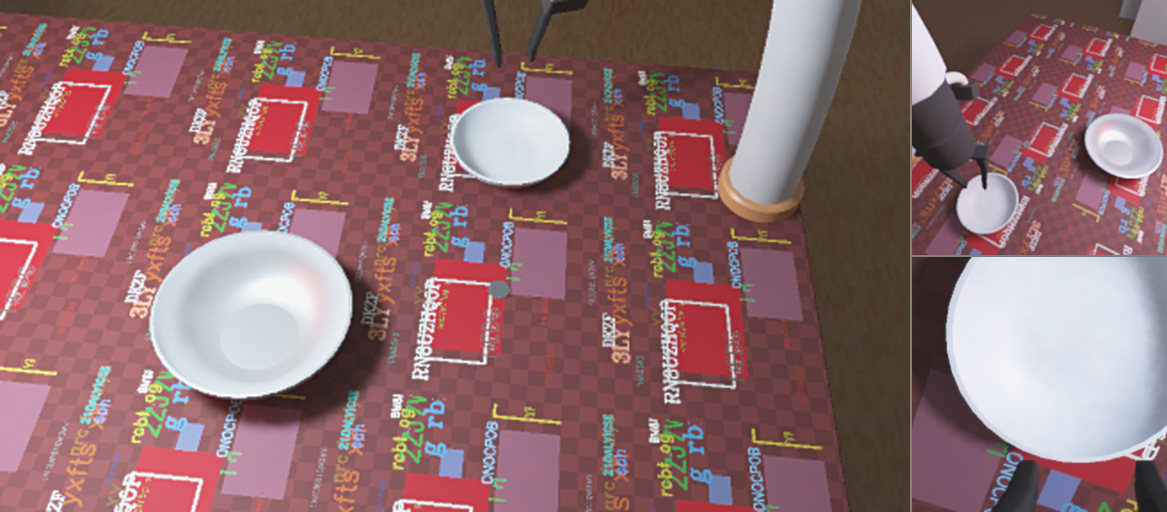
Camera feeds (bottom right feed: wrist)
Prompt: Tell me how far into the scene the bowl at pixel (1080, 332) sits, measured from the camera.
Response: about 0.280 metres

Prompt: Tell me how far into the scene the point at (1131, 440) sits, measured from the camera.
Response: about 0.276 metres

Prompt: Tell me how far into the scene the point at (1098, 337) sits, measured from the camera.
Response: about 0.280 metres

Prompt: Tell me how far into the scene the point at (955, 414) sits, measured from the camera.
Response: about 0.307 metres

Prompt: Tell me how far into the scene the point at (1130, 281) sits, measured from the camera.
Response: about 0.267 metres

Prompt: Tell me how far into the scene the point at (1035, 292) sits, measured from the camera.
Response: about 0.273 metres

